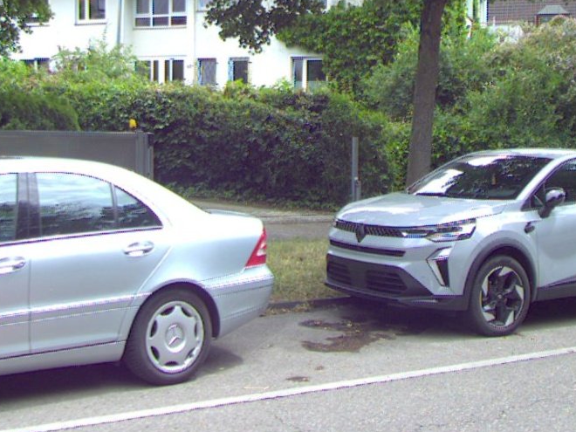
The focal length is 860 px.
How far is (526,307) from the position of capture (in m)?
8.52

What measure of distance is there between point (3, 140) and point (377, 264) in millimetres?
6538

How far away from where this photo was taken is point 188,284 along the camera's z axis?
588 cm

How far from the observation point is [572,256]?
813 cm

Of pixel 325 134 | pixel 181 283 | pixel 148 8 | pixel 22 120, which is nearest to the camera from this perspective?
pixel 181 283

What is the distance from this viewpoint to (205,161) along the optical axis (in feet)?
54.8

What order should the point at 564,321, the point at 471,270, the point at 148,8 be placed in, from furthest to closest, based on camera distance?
the point at 148,8
the point at 564,321
the point at 471,270

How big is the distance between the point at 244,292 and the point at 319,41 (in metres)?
23.7

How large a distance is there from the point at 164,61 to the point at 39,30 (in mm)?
5605

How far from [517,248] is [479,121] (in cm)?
1097

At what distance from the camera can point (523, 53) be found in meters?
19.6

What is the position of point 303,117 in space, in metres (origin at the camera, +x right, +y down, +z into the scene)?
(0.28, -1.81, 16.41)

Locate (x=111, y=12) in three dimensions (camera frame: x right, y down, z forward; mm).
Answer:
(-6644, -7343, 31449)

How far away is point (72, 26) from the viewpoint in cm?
3201

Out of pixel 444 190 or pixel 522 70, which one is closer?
pixel 444 190

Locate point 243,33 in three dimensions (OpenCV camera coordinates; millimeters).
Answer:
(-583, -2284, 11045)

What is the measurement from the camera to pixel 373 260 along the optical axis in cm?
762

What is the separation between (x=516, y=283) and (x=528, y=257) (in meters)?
0.28

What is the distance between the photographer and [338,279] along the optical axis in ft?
25.7

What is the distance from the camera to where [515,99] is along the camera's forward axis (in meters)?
19.1

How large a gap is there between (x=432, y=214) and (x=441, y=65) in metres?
14.0

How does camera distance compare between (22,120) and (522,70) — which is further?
(522,70)

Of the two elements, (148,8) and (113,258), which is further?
(148,8)
